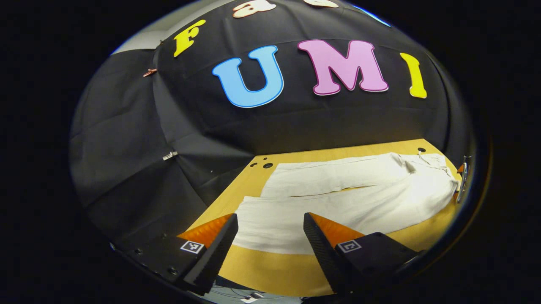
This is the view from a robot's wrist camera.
Q1. Which is closer to where the photo was taken from, the surface at (202,200) or the surface at (296,195)?
A1. the surface at (296,195)

Q2. How far into the scene is the surface at (330,183), counting from the camera? I need it in m.
A2. 0.440 m

Q3. closer to camera: the surface at (162,167) or the surface at (332,123)?
A3. the surface at (332,123)

Q4. Can you measure the surface at (378,133) to the surface at (202,200)? I need it in m.
A4. 1.173 m

Q5. So is the surface at (308,112) further from the camera than 0.2 m, would you say? Yes or no?
A5. yes

Q6. Estimate the distance between the camera and the surface at (378,133). I need it in m.
A6. 0.500 m

Q7. The surface at (332,123) to the surface at (330,183), how far? I need it in m.
A7. 0.302 m

